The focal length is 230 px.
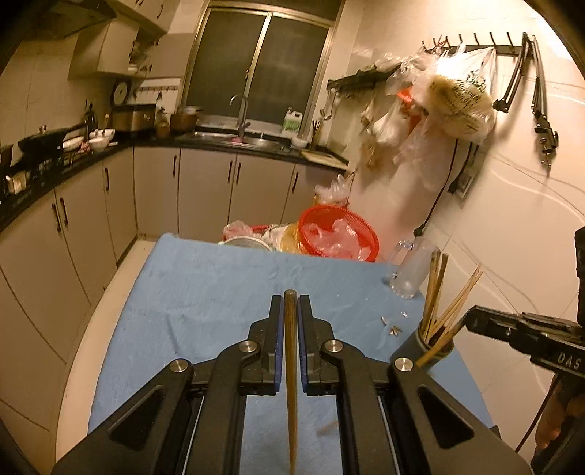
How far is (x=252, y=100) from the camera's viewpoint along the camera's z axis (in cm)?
159.4

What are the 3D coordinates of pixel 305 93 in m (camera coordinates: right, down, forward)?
(0.122, -1.290, 1.623)

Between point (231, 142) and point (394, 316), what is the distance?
130.6 centimetres

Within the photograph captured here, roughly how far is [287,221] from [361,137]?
2.471ft

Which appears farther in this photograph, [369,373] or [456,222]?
[456,222]

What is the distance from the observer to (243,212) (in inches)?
58.33

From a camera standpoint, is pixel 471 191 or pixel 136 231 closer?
pixel 471 191

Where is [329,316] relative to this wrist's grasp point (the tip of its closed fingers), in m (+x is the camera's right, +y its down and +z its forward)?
(0.074, 0.106, 0.282)

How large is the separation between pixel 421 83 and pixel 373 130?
45.3 centimetres

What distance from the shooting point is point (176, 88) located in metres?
1.324

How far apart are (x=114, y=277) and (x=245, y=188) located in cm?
105.5

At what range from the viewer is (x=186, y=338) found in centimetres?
29.5

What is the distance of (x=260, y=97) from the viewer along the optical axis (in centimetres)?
158.8

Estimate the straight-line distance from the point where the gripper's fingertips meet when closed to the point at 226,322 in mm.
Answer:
258

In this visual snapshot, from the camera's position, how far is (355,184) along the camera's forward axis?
1.248 m

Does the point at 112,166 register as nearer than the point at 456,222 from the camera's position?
No

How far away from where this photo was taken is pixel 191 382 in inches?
2.50

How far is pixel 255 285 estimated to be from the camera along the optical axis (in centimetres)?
43.7

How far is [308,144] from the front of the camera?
172.3 centimetres

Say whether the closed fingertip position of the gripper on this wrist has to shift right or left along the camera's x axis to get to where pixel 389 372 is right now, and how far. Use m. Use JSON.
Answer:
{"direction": "right", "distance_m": 0.036}

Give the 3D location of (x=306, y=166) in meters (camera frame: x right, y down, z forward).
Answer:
(0.095, -0.482, 1.348)

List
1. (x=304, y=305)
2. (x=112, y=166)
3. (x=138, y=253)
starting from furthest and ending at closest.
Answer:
(x=138, y=253) > (x=112, y=166) > (x=304, y=305)

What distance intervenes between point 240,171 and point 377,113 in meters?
0.881

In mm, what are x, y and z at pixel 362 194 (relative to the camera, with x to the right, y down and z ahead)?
(391, -268, 1160)

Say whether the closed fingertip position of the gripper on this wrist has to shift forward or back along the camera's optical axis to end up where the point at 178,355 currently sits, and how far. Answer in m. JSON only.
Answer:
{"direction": "forward", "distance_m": 0.136}

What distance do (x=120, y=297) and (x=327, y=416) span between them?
1292 mm

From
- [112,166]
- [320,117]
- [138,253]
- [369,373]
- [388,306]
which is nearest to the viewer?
[369,373]
